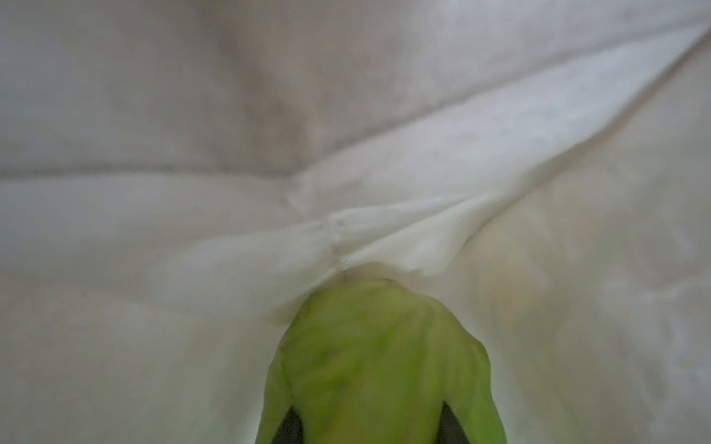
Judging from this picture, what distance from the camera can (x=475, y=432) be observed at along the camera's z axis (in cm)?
7.9

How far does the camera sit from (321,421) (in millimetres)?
67

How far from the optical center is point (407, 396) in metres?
0.070

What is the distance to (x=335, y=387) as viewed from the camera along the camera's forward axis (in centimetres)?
7.0

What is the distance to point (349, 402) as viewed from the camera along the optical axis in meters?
0.068

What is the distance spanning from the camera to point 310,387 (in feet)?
0.237

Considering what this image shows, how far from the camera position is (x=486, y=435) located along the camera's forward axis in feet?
0.266

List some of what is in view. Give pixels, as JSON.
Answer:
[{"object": "green cabbage", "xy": [373, 351]}]
